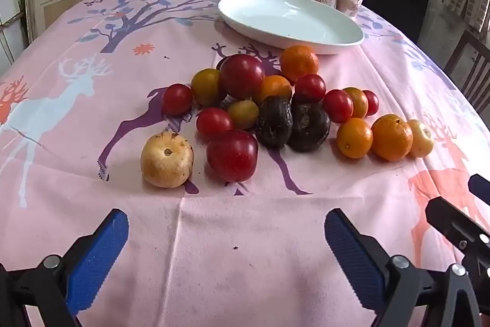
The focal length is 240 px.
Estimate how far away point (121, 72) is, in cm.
27.4
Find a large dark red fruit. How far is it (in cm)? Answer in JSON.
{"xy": [232, 155], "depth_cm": 16.6}
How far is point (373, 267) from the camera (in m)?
0.063
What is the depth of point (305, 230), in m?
0.156
